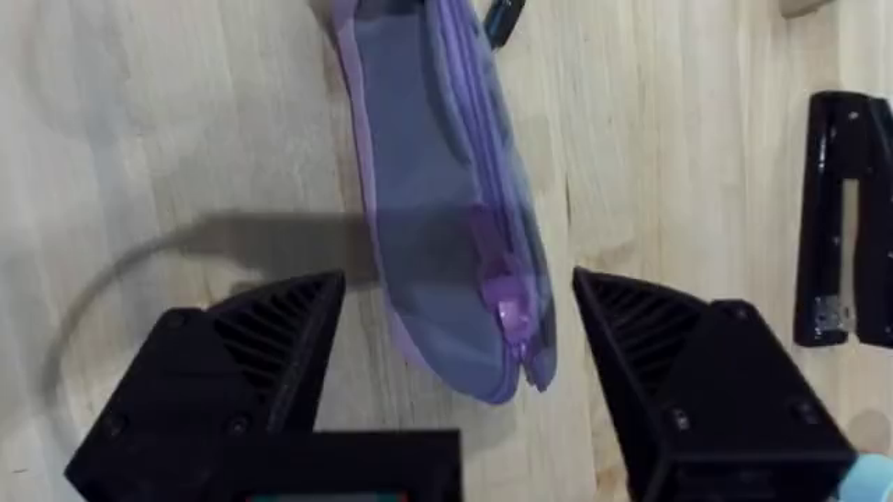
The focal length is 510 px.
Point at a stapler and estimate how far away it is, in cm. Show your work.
Pixel: (840, 215)
Endpoints: (842, 91), (842, 342)
Apparent size = 342 − 91 = 251 px
True size ≈ 17.9 cm
Depth = focal length × true size ÷ apparent size = 510 × 17.9 ÷ 251 = 36.4 cm
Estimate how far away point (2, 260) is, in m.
0.24
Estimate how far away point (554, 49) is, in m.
0.31
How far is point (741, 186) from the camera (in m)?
0.35
